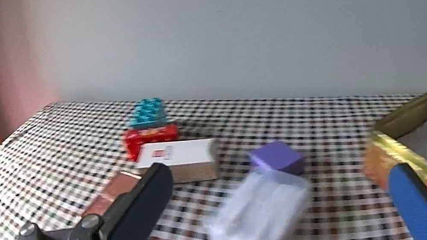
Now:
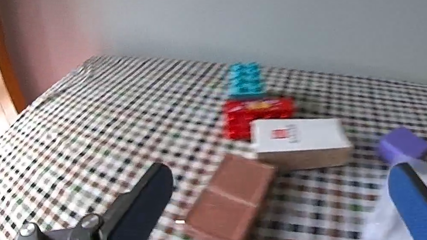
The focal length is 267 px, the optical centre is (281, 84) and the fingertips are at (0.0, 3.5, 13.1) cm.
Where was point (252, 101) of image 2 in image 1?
[146, 129]
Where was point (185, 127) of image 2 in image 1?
[105, 154]
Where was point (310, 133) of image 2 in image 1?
[182, 151]
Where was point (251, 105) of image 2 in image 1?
[144, 132]
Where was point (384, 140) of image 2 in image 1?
[254, 155]
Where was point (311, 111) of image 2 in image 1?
[205, 134]
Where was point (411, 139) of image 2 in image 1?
[285, 152]
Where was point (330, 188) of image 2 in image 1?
[197, 197]
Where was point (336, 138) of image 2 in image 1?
[204, 154]
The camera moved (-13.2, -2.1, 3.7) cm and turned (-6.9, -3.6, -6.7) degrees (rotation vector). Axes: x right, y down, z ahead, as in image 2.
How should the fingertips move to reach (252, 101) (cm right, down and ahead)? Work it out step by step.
Same point in image 1: (146, 129)
Lens distortion: too large to triangulate
Depth ≈ 28.2 cm
Right of the camera ≈ -3.2 cm
Down from the camera ≈ 1.7 cm
From the fingertips = (right, down, depth) - fingertips = (-3.2, 1.7, 28.2) - (0.0, 3.5, 13.1) = (-3.2, -1.8, 15.1) cm
Between the fingers? no
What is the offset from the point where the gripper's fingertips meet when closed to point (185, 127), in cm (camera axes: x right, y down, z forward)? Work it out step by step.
Same point in image 1: (105, 154)
Lens distortion: too large to triangulate
Depth ≈ 31.7 cm
Right of the camera ≈ -12.1 cm
Down from the camera ≈ 5.3 cm
From the fingertips = (right, down, depth) - fingertips = (-12.1, 5.3, 31.7) - (0.0, 3.5, 13.1) = (-12.1, 1.8, 18.6) cm
Between the fingers? no
